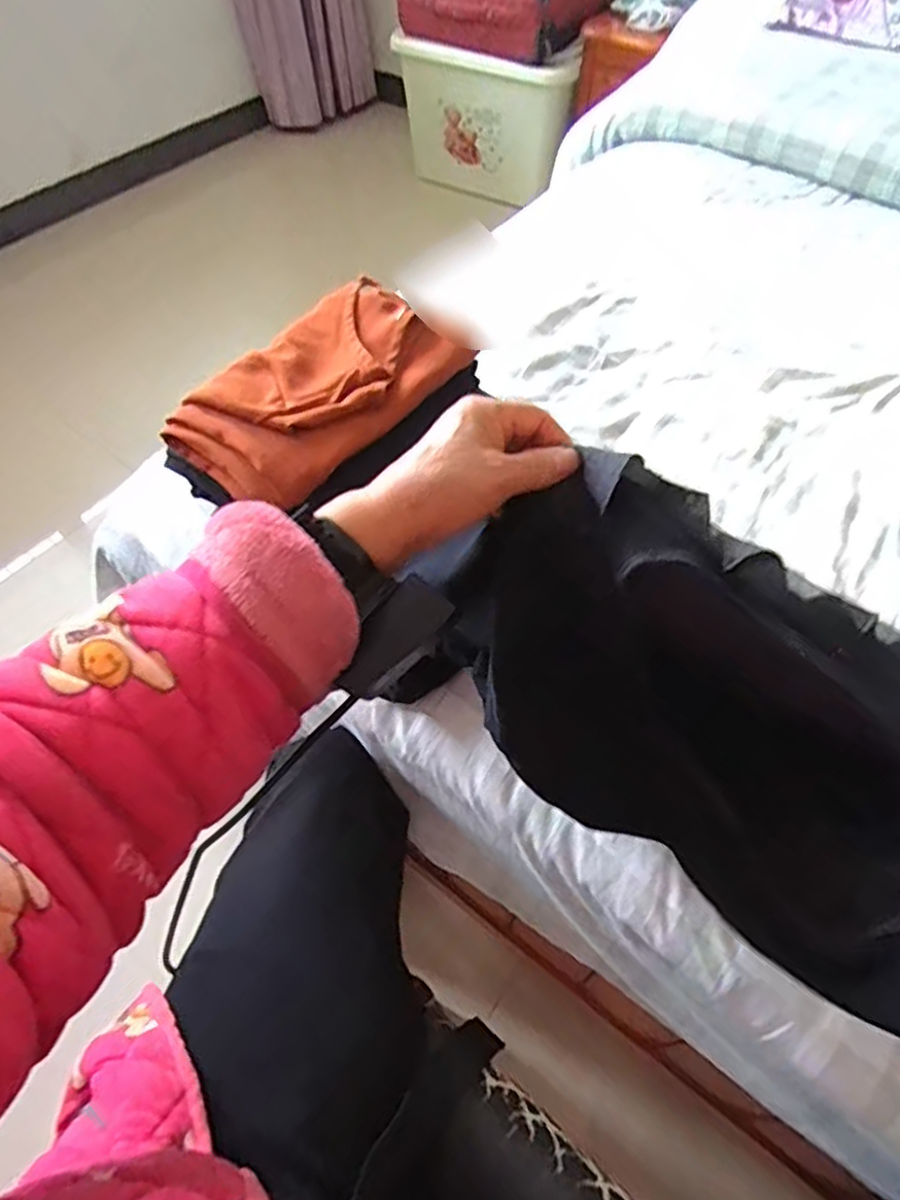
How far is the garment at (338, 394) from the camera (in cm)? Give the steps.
Opposite edges: (198, 494), (430, 326)
Physical span ≈ 25.2 cm
Span in the image = sqrt((430 - 198)^2 + (494 - 326)^2) = 286 px
Focal length ≈ 680 px
Distance from the camera = focal length * physical span / span in the image = 680 * 25.2 / 286 = 59.9 cm
